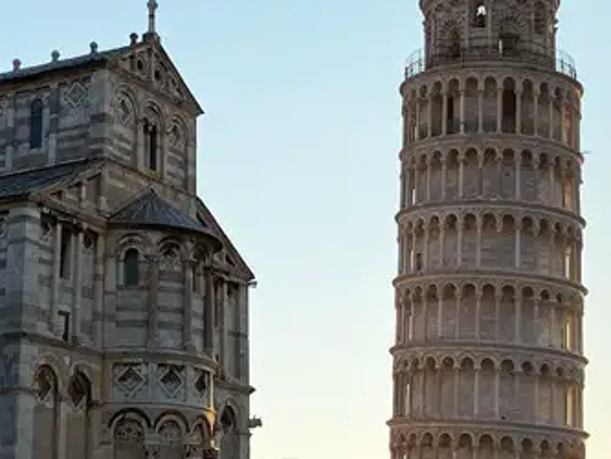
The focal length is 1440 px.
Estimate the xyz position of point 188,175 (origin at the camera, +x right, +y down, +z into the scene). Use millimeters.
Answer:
(-4009, -1847, 48915)

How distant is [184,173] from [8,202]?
8.80 meters

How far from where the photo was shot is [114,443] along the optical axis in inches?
1688

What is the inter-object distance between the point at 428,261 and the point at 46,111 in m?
35.5

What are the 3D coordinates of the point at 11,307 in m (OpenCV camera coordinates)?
(-8.32, 2.21, 40.67)

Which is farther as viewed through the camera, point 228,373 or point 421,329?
point 421,329

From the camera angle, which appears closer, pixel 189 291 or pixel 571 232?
pixel 189 291

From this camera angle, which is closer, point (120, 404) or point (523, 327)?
point (120, 404)

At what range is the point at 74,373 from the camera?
4224cm

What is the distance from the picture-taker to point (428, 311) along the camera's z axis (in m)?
76.6

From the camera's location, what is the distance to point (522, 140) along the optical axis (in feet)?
253

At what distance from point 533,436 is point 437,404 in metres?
5.10

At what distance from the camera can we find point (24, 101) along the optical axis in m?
46.3

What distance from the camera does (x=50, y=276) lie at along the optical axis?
41.8 metres

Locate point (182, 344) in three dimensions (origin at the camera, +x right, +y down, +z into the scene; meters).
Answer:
(-3.76, 3.50, 43.96)

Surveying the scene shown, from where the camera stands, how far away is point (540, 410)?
75.1 m

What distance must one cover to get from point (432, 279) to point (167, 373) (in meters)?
34.5

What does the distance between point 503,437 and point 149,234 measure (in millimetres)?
34691

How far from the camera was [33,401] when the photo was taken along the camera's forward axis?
40.2 metres

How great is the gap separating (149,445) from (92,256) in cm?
598

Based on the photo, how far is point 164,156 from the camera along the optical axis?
47.8 metres
